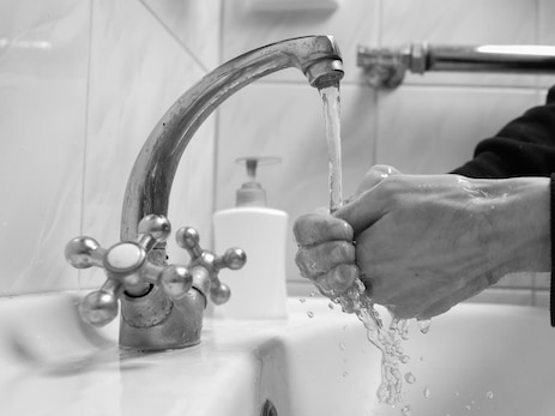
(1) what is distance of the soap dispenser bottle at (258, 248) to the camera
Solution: 886 mm
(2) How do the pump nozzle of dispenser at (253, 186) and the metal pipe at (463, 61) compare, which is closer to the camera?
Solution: the pump nozzle of dispenser
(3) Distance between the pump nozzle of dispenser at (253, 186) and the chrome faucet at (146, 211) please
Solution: 218 mm
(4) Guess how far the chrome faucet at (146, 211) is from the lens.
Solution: 687 mm
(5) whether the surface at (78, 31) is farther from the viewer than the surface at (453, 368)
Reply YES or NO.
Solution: NO
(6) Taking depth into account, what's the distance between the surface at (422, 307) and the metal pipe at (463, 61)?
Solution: 411 mm
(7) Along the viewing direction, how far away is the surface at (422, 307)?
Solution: 722 mm
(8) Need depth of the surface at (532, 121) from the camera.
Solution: 1001 mm
